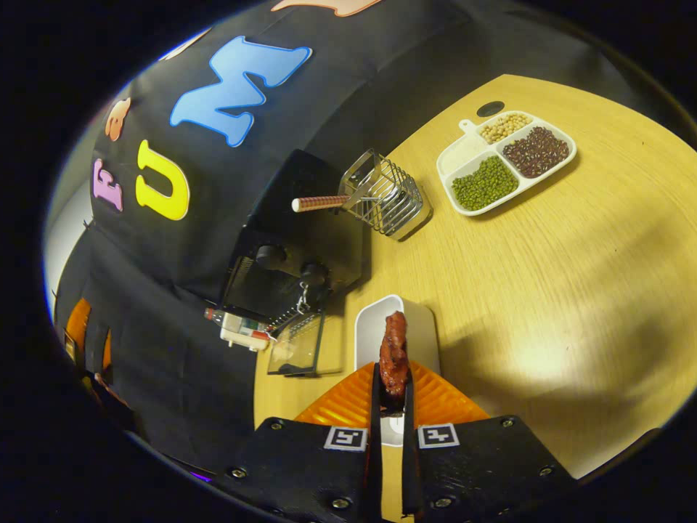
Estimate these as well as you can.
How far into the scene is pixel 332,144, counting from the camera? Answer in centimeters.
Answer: About 47.6 cm.
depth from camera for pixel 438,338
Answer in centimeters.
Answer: About 19.4 cm.
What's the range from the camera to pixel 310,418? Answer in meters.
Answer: Depth: 0.076 m.
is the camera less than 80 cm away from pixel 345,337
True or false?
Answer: True.
